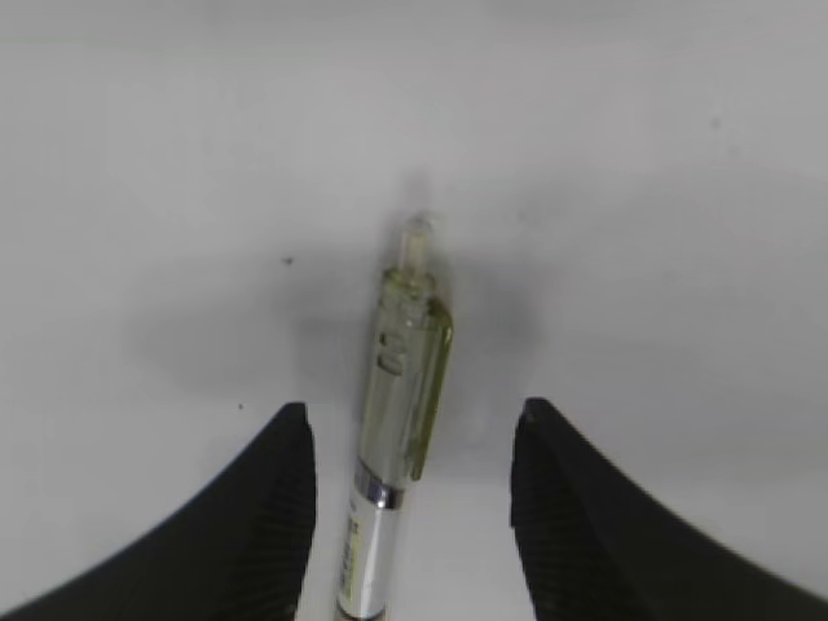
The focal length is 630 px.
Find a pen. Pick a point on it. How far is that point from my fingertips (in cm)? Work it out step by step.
Where the fingertips would meet: pixel (410, 418), depth: about 12.1 cm
Pen: pixel (408, 351), depth: about 12.6 cm
Ahead = object depth - fingertip depth = 12.6 - 12.1 = 0.5 cm
Right of the fingertips: about 0.0 cm
Down from the fingertips: about -1.2 cm
Distance = sqrt(ahead^2 + right^2 + down^2) = sqrt(0.5^2 + 0.0^2 + (-1.2)^2) = 1.3 cm
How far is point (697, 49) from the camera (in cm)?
11.3
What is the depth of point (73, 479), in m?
0.15
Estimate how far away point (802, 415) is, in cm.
13.6
